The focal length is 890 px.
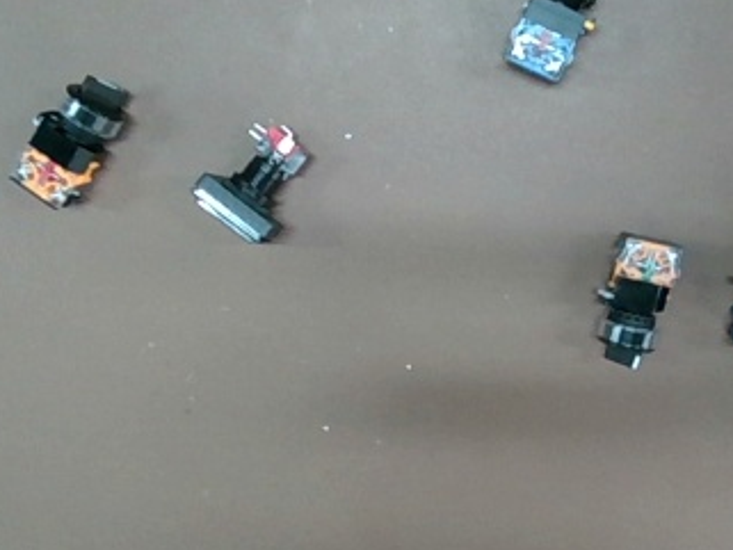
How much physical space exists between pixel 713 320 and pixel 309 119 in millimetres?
273

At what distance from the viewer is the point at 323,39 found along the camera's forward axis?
526 millimetres

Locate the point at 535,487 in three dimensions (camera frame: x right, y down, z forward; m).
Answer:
(0.109, 0.137, 0.556)

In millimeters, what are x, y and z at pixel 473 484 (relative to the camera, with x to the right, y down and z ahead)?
(70, 136, 562)

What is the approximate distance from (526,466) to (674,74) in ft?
0.844

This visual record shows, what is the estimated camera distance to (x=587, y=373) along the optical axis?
0.538 metres

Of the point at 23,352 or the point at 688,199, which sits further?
the point at 23,352

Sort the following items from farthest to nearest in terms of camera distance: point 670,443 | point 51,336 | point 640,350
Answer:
1. point 51,336
2. point 670,443
3. point 640,350

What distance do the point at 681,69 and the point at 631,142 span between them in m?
0.050

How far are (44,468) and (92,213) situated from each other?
6.92 inches

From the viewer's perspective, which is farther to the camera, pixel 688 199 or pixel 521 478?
pixel 521 478

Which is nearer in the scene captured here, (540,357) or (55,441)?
(540,357)

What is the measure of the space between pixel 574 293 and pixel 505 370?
0.065 meters

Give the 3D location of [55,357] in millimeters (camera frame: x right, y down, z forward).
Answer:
(-197, 53, 587)

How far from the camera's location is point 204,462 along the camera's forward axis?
1.921ft

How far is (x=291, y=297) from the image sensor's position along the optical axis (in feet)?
1.826

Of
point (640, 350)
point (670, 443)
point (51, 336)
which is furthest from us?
point (51, 336)

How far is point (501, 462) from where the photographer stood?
0.556 metres

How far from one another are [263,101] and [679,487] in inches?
13.86

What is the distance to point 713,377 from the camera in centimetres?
52.7

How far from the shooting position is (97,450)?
595 millimetres

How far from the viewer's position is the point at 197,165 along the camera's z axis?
550mm

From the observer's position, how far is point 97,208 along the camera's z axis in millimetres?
565
